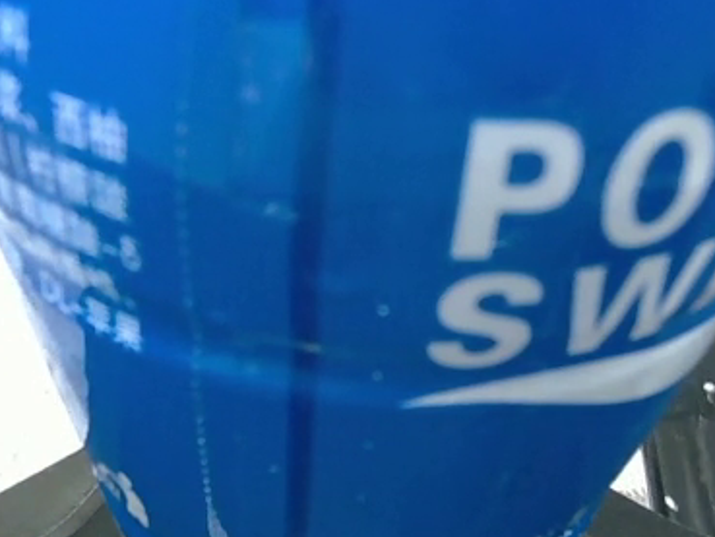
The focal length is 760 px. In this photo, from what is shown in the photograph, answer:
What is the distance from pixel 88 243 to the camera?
0.158ft

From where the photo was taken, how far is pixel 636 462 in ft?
0.91

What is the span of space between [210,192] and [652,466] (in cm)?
27.3

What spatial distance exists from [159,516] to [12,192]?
0.03 m

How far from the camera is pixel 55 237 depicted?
0.162ft

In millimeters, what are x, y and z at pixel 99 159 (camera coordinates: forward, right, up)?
(45, -15, 6)

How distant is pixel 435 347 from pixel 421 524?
1.8 cm

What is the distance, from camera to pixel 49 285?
5.3 cm

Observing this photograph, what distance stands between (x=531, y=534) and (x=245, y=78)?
0.04 m

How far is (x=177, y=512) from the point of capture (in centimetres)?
6.3

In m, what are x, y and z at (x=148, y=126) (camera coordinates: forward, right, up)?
(0.043, -0.012, 0.008)

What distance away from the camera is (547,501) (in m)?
0.06

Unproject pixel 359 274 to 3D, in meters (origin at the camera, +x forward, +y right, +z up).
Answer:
(0.045, 0.000, 0.000)

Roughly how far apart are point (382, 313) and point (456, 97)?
0.01 metres

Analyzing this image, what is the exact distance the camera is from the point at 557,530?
0.216ft

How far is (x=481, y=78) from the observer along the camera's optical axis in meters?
0.04

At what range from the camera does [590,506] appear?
0.07m
